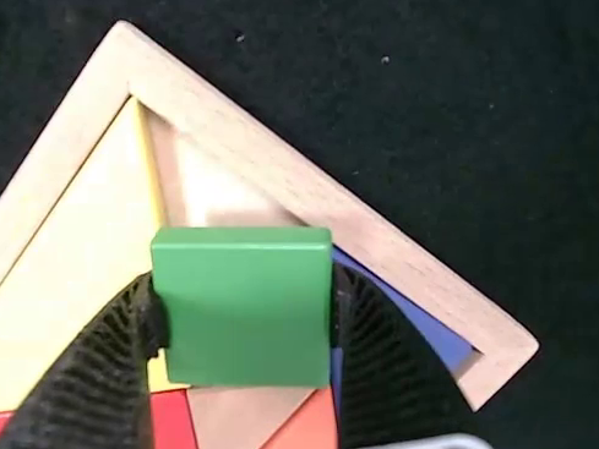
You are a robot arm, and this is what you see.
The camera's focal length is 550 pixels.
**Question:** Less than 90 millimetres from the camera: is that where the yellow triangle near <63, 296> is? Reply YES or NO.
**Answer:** NO.

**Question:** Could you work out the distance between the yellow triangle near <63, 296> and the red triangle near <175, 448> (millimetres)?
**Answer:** 55

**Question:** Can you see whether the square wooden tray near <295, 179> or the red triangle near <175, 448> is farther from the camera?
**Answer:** red triangle

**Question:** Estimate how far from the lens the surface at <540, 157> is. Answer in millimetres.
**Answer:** 131

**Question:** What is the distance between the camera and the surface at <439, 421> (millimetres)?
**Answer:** 88

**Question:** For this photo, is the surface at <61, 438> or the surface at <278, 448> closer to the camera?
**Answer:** surface at <61, 438>

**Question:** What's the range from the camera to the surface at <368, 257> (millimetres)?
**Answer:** 138

